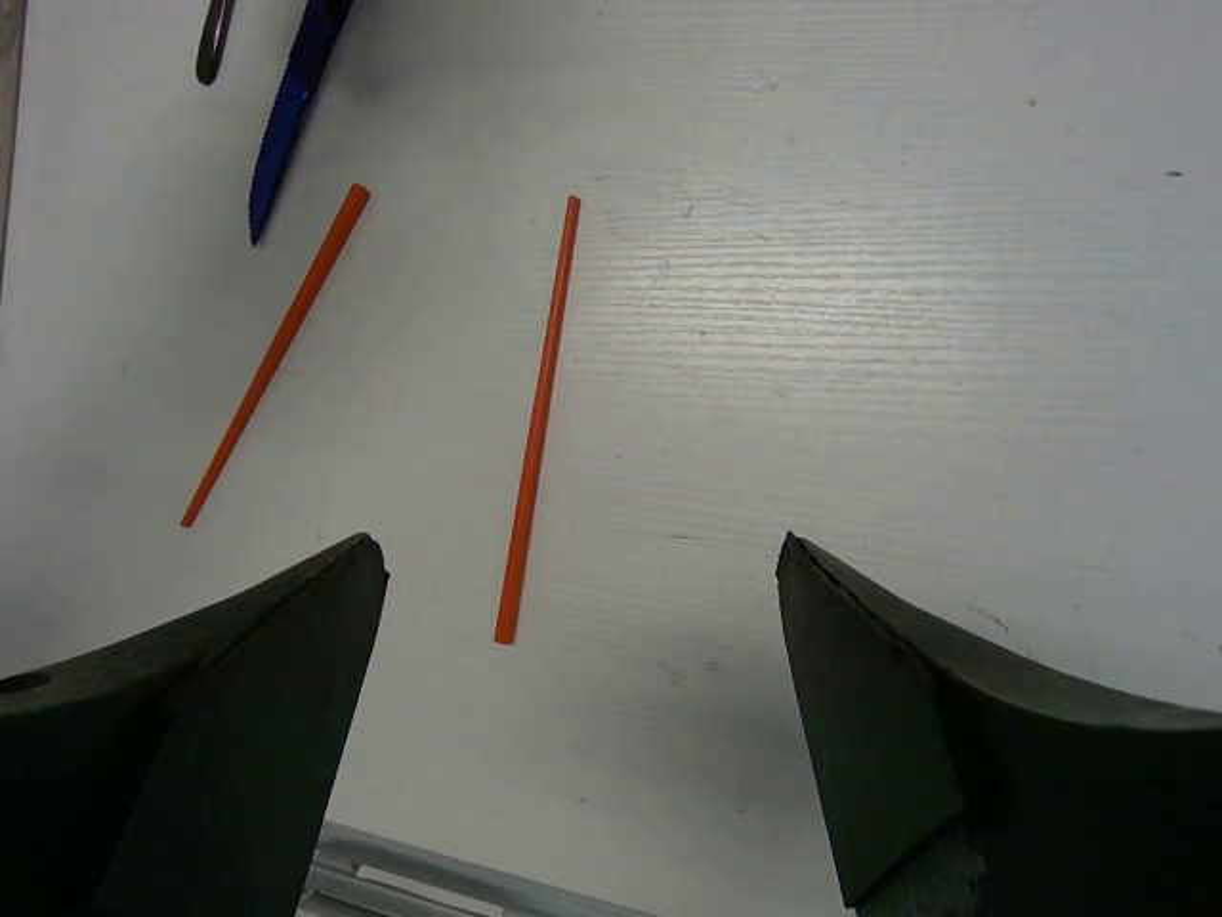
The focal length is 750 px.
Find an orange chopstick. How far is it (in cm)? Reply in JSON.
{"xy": [358, 195], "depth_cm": 33.5}
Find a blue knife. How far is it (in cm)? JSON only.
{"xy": [312, 46], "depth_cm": 33.7}
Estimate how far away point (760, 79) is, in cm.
28.4
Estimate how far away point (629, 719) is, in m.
0.304
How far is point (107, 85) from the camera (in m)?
0.381
